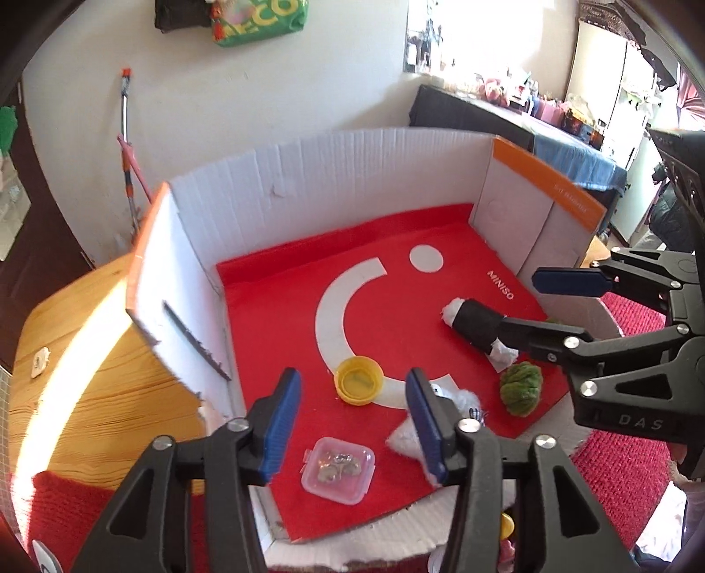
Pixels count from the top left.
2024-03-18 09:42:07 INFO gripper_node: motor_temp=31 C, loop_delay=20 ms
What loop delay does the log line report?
The log line reports a loop delay of 20 ms.
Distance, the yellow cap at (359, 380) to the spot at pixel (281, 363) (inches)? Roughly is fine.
Approx. 2 inches
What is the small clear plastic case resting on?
The small clear plastic case is resting on the red sheet inside the cardboard box.
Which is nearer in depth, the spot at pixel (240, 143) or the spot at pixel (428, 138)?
The spot at pixel (428, 138)
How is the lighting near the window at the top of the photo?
The area near the window is very bright and washed out.
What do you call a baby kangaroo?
A joey
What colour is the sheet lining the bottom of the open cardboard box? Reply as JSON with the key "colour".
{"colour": "red"}
